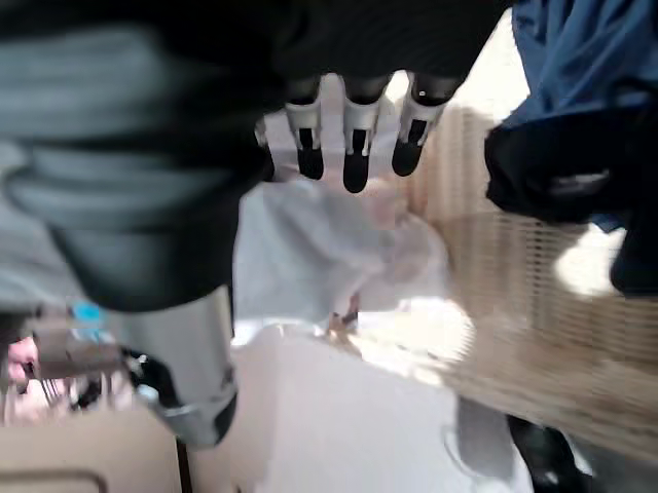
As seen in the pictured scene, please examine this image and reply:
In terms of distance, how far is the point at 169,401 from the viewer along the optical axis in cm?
8.8

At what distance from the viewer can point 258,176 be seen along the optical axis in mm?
62

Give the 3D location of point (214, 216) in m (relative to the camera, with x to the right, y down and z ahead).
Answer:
(-0.019, -0.009, 0.061)

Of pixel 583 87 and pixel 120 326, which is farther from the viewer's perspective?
pixel 583 87

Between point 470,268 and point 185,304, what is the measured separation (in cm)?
29.2

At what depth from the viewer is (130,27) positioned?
40 mm

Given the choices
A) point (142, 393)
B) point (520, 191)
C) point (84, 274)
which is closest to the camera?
point (84, 274)

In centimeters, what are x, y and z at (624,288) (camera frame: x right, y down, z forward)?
(16.6, 1.4, 17.3)

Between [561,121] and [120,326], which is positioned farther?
[561,121]

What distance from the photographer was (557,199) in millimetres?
204

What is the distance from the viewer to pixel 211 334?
78 mm

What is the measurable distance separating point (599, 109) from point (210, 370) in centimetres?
23.1

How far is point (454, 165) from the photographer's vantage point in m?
0.306

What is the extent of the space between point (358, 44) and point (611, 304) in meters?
0.279

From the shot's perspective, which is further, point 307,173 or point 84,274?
point 307,173

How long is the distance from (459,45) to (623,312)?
26.0 centimetres

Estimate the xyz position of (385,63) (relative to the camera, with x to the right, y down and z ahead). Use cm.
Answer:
(1.5, -4.3, 7.0)

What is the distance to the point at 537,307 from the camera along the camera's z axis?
27.0cm

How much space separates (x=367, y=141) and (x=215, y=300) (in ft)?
0.378

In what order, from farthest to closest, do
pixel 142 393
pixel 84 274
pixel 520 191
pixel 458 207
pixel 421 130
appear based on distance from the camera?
pixel 458 207
pixel 520 191
pixel 421 130
pixel 142 393
pixel 84 274

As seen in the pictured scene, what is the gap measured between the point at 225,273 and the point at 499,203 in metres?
0.250

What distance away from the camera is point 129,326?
2.77 inches

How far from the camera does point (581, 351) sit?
249 millimetres
